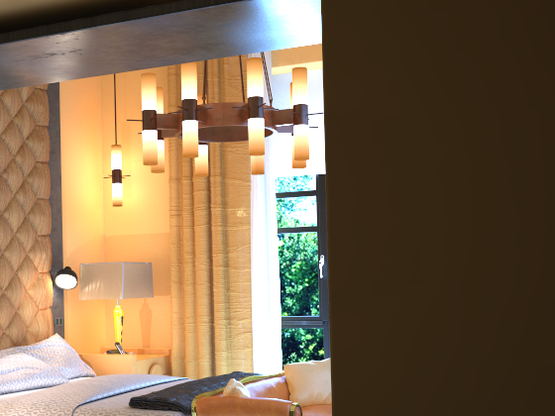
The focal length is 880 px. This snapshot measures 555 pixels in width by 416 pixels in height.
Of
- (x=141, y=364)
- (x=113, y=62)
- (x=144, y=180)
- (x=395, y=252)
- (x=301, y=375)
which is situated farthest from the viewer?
(x=144, y=180)

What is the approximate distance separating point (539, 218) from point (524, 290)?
0.15 meters

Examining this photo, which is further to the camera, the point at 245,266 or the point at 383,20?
the point at 245,266

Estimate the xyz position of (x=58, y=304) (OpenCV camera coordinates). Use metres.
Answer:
(-1.79, 0.79, 7.04)

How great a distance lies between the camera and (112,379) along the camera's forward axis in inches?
226

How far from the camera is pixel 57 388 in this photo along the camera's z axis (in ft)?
17.9

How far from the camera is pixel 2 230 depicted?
20.9 feet

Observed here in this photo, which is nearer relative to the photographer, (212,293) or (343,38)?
(343,38)

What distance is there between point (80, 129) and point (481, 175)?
613 cm

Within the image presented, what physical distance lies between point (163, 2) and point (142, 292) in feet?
14.7

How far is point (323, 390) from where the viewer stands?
5.85 meters

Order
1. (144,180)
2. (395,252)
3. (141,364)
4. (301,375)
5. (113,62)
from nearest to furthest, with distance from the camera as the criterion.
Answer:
(395,252) → (113,62) → (301,375) → (141,364) → (144,180)

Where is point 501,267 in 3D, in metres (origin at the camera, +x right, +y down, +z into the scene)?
(0.46, 0.13, 1.86)

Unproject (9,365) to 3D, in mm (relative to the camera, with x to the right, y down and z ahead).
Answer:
(-1851, 1090, 5902)

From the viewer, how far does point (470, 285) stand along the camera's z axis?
6.17 feet

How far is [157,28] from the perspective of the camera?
9.76 ft

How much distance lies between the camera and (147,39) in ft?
10.2

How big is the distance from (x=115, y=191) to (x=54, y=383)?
207cm

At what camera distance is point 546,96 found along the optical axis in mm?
1854

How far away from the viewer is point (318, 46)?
23.6 ft

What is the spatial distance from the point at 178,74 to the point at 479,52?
5761 millimetres

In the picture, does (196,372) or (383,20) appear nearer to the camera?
(383,20)

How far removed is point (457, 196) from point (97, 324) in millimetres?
6166
